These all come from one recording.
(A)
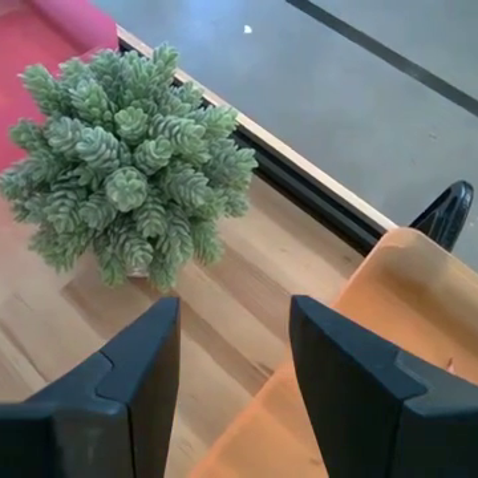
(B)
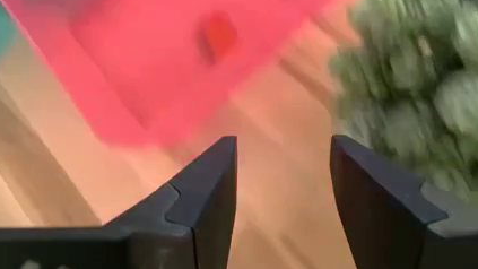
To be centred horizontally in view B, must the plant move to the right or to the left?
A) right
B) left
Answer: B
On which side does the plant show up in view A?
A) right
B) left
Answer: B
